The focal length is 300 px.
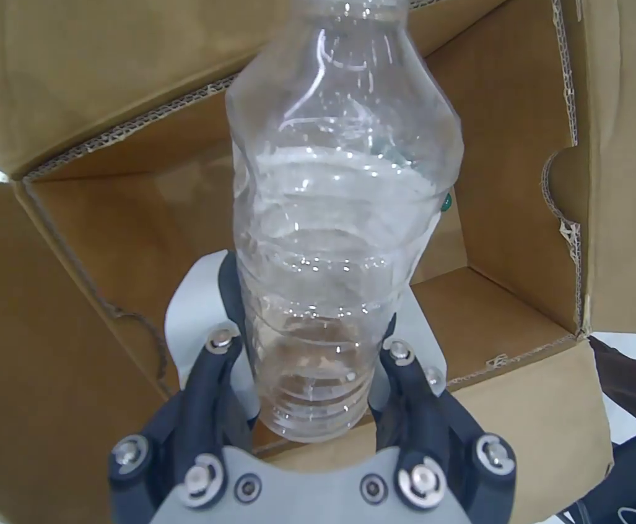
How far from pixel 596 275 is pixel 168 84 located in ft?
0.91

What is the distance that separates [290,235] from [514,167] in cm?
21.8

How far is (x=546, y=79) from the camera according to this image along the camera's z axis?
171 mm

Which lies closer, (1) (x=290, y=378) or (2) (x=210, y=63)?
(1) (x=290, y=378)

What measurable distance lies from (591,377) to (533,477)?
0.272 feet

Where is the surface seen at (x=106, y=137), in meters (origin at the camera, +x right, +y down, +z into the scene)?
(-0.114, -0.067, 0.156)

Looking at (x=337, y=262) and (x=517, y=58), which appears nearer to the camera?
(x=337, y=262)

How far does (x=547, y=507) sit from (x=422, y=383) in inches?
8.81

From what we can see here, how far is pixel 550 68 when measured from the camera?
0.17 metres

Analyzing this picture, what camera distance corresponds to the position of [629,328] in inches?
7.37

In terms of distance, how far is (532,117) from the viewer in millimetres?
189

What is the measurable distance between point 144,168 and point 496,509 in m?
0.31

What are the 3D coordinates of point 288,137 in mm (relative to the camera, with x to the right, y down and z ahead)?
(-7, -30, 72)

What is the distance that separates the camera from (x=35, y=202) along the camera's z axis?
0.16 metres

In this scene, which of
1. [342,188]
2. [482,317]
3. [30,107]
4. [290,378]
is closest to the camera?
[342,188]

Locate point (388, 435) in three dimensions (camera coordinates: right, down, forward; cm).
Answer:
(2.0, 4.8, 7.9)

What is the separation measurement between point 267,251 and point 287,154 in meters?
0.03

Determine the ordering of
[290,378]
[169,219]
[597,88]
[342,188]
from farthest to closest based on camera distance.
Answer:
[169,219]
[597,88]
[290,378]
[342,188]

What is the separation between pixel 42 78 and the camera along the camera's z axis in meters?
0.12

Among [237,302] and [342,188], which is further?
[237,302]

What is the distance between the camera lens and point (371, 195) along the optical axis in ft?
0.24

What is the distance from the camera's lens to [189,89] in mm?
150

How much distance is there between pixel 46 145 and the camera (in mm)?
146
